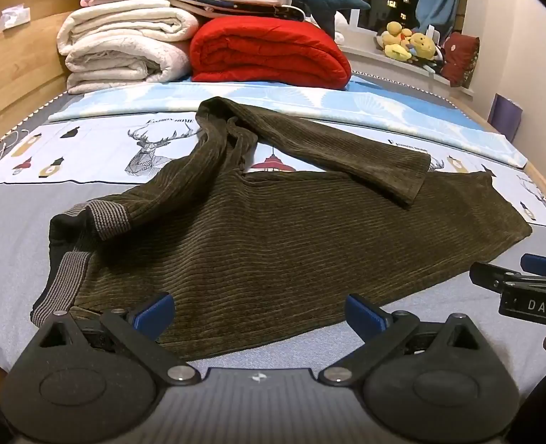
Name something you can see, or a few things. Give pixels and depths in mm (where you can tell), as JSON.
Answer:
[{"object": "bed", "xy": [15, 224]}, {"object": "printed sheet", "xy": [100, 150], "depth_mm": 504}]

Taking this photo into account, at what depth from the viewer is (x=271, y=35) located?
0.733 meters

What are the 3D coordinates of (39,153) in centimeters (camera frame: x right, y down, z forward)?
(-62.7, -19.4, 48.9)

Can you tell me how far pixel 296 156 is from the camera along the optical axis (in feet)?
1.612

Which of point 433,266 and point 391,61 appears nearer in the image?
point 433,266

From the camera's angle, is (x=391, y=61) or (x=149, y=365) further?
(x=391, y=61)

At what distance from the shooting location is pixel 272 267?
300mm

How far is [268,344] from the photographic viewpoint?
0.243m

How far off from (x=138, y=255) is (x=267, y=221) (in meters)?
0.171

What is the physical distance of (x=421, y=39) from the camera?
111.3cm

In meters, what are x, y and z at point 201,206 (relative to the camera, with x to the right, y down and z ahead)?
(-0.093, -0.021, 0.338)

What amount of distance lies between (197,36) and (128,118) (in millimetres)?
415

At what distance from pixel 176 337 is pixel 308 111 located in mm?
670

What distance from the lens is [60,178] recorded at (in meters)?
0.422

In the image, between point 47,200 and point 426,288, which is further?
point 47,200

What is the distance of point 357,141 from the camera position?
1.741ft

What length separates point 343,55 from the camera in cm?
81.5

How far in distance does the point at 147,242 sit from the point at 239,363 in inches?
6.91
